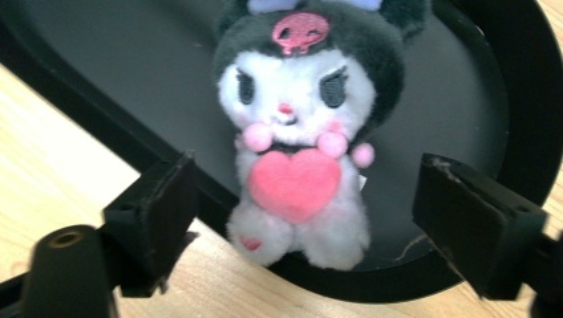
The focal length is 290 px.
How far off is the small plush toy located at 296,145 from whoever took this picture?
Close to 10.1 cm.

Any idea how far the black oval tray located at 100,60 is from point 130,255?
Estimated: 12.2 cm.

Taking depth into account, what's the distance between the small plush toy located at 296,145 and point 389,248?
roughly 8.5 cm

Calculate the distance from point 45,139 to point 199,294.
Best guess: 11.3 cm.

